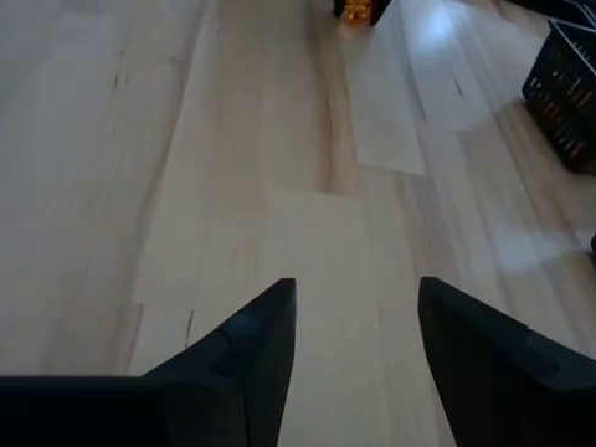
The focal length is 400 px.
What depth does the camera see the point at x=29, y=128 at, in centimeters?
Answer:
Its depth is about 16.8 cm.
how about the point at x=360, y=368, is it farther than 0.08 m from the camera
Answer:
Yep.
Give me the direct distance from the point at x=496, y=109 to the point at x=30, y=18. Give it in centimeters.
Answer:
Roughly 29.3 cm in a straight line.
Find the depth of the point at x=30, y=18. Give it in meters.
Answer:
Roughly 0.207 m.
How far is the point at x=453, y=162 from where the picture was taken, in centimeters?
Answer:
The depth is 23.7 cm.
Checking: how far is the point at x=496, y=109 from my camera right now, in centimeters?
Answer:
Somewhere near 28.8 cm.
